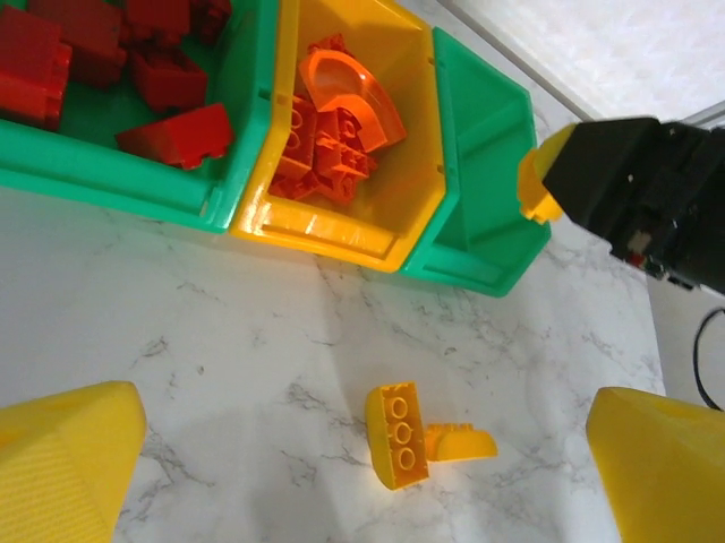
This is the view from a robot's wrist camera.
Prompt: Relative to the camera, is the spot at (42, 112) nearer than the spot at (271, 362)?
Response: Yes

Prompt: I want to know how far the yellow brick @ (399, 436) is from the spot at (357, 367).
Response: Roughly 5.3 cm

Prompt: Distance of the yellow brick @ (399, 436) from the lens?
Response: Roughly 29.2 cm

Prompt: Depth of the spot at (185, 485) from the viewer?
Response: Roughly 22.5 cm

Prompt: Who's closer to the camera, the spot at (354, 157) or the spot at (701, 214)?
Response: The spot at (701, 214)

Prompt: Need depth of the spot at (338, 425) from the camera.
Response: Roughly 28.6 cm

